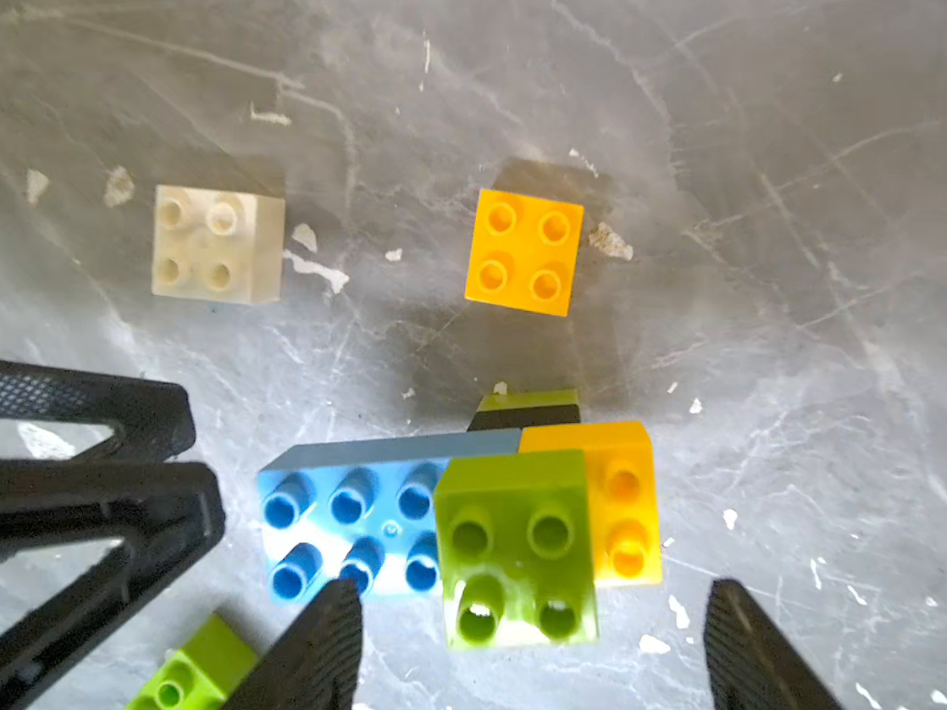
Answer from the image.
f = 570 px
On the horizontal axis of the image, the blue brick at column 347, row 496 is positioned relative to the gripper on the left.
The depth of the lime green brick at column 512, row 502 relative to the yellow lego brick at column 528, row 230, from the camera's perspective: closer.
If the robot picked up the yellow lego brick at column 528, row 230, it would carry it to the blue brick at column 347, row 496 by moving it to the left in the frame.
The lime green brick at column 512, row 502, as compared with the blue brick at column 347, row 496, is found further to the right in the image.
